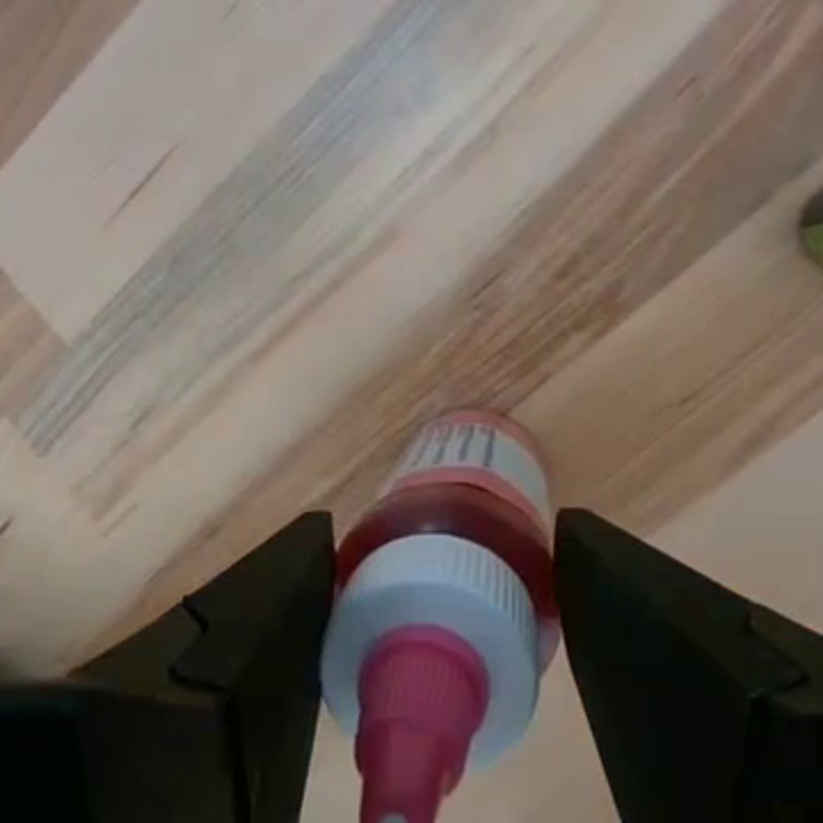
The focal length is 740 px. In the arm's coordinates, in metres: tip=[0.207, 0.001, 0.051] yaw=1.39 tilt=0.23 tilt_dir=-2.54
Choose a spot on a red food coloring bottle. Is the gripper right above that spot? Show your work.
Red food coloring bottle: at (440, 538)
Spot straight below the gripper: (451, 548)
Error right in the picture ≈ -0.001 m
Error up in the picture ≈ 0.005 m
Picture right, in the arm's axes = (cos(yaw), sin(yaw)) = (cos(1.39), sin(1.39)) = (0.180, 0.984)
Picture up, in the arm's axes = (-sin(yaw), cos(yaw)) = (-0.984, 0.180)
Move = error right * picture right + error up * picture up = -0.001 * (0.180, 0.984) + 0.005 * (-0.984, 0.180) = (-0.005, 0.000) m
New position = tip + move = (0.207, 0.001) + (-0.005, 0.000) = (0.202, 0.001) m
Length of the move = sqrt((-0.005)^2 + 0.000^2) = 0.005 m
Lined up (within 0.02 m)? 0.005 < 0.02, so yes
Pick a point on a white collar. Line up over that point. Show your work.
White collar: at (433, 588)
Spot straight below the gripper: (451, 548)
Error right in the picture ≈ -0.001 m
Error up in the picture ≈ 0.002 m
Picture right, in the arm's axes = (cos(yaw), sin(yaw)) = (cos(1.39), sin(1.39)) = (0.180, 0.984)
Picture up, in the arm's axes = (-sin(yaw), cos(yaw)) = (-0.984, 0.180)
Move = error right * picture right + error up * picture up = -0.001 * (0.180, 0.984) + 0.002 * (-0.984, 0.180) = (-0.002, -0.001) m
New position = tip + move = (0.207, 0.001) + (-0.002, -0.001) = (0.205, 0.000) m
Length of the move = sqrt((-0.002)^2 + (-0.001)^2) = 0.002 m
Lined up to begin with (within 0.02 m)? 0.002 < 0.02, so yes
